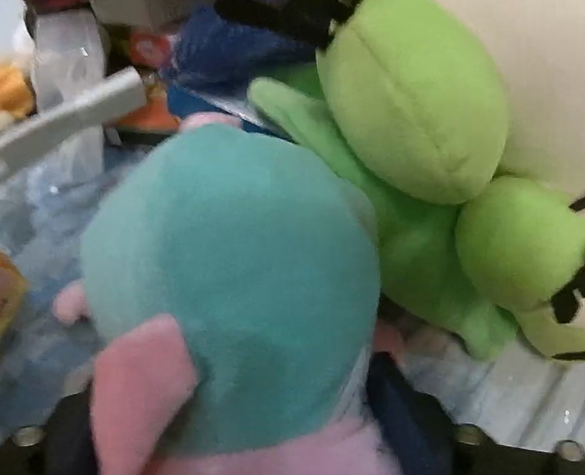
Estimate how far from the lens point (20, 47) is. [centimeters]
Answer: 22.2 centimeters from the camera.
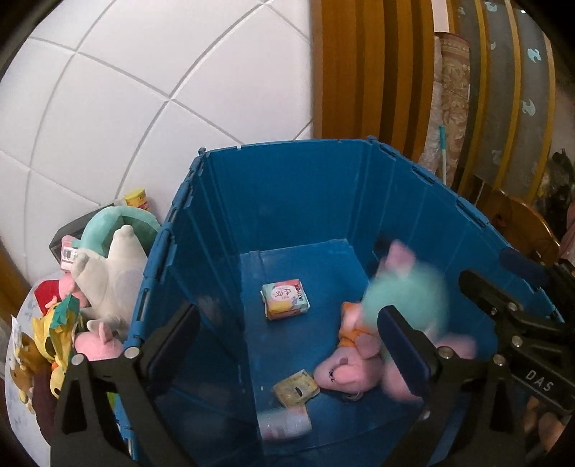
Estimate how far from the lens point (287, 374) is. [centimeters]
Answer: 35.5 centimeters from the camera.
